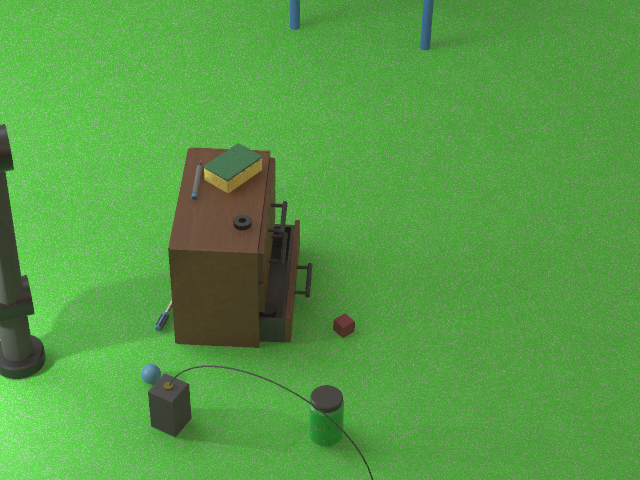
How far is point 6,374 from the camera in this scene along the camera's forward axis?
304.7 centimetres

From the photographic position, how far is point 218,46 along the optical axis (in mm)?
4020

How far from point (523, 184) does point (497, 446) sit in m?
0.865

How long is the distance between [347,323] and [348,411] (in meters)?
0.230

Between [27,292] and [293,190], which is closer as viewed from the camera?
[27,292]

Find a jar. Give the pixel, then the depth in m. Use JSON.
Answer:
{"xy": [319, 423], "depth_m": 2.879}

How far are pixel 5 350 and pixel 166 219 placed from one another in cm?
58.8

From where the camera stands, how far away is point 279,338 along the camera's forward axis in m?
3.132

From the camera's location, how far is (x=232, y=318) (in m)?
3.081

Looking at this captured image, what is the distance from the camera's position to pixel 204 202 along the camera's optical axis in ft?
10.083

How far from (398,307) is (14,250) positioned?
2.943 ft

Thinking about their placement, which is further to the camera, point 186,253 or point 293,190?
point 293,190

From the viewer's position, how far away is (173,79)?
3.897 meters

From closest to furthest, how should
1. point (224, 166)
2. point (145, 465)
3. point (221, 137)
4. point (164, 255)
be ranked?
point (145, 465), point (224, 166), point (164, 255), point (221, 137)

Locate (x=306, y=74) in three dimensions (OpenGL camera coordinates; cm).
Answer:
(-3.7, 45.4, -392.3)

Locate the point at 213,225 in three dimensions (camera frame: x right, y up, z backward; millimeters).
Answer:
(-224, 31, -3017)

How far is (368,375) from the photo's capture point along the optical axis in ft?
10.102

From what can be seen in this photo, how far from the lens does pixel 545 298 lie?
10.719 ft

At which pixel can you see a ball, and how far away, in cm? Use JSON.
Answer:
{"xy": [151, 373], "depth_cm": 302.3}
